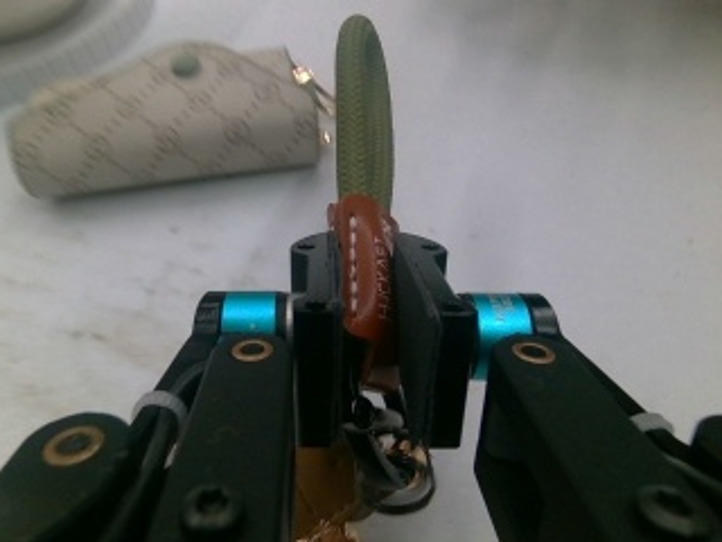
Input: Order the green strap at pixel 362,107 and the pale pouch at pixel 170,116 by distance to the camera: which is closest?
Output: The green strap.
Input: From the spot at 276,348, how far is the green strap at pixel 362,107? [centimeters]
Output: 8.3 cm.
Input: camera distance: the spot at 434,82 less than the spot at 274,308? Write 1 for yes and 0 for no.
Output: 0
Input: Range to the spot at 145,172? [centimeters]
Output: 17.0 cm.
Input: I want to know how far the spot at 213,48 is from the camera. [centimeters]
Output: 18.0 cm.
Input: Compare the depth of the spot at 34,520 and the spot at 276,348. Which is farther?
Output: The spot at 276,348.
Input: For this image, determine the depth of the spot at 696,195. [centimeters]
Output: 18.7 cm.
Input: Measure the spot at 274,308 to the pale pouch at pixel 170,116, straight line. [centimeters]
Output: 11.2 cm.
